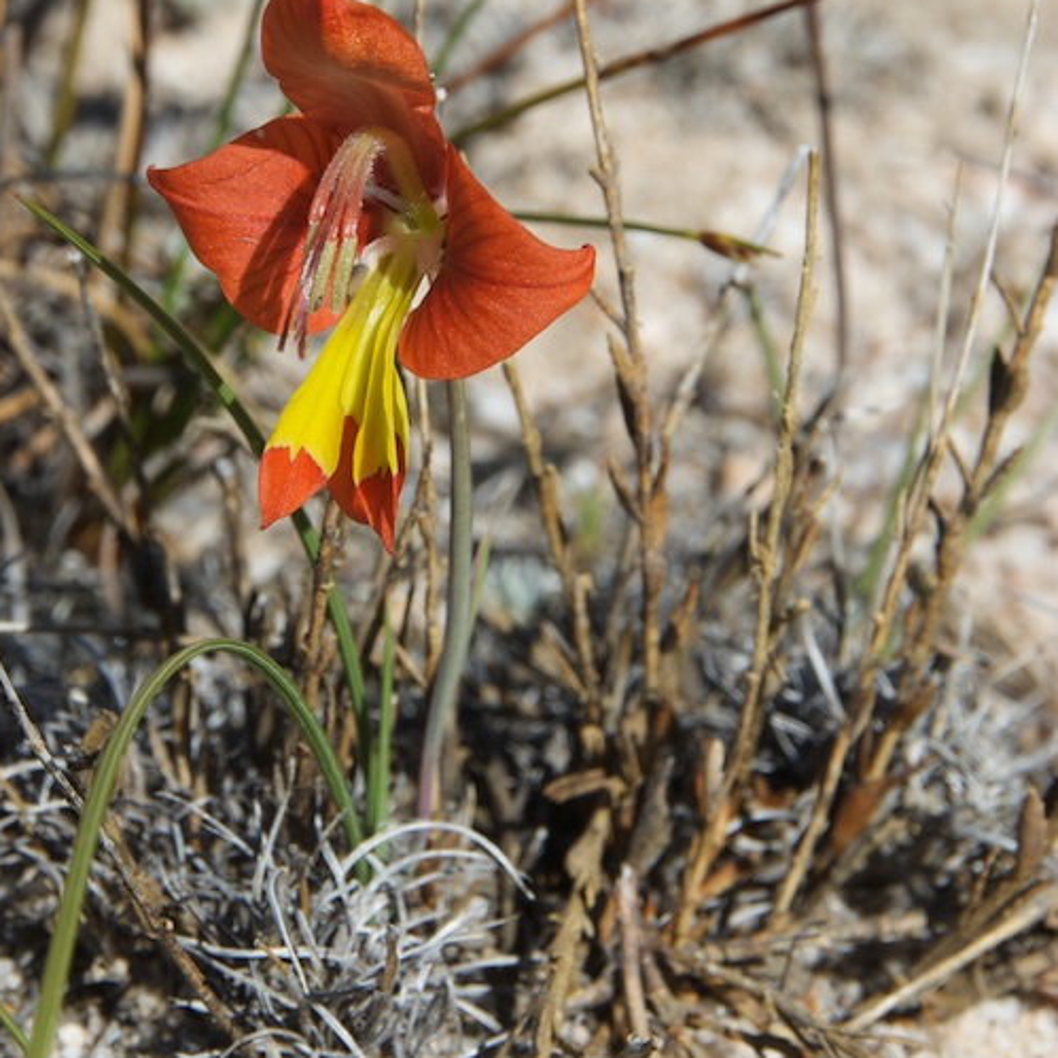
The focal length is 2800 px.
what depth is the thin brown stalk @ (603,172) at
Answer: Approximately 0.249 m.
Depth to the gladiolus flower @ (374,225), please.
Answer: Approximately 0.243 m.
For this image, determine the depth of the flower stem @ (456,607).
Answer: Approximately 0.253 m.
How distant is the thin brown stalk @ (603,172) from the flower petal @ (348,412)?
Answer: Approximately 0.033 m.
Estimate the distance that separates the gladiolus flower @ (374,225) and the flower stem @ (456,607).
Answer: Approximately 0.037 m.
Tell me which of the point at (380,164) and the point at (1023,635) sits nearer to the lens.
Answer: The point at (380,164).
Distance to the point at (991,787) exceeds distance to the flower petal @ (348,412) by how much?
Answer: Approximately 0.055 m.
In three-dimensional space, how far apart are the point at (991,787) and the point at (847,272)?
Answer: Approximately 0.111 m.
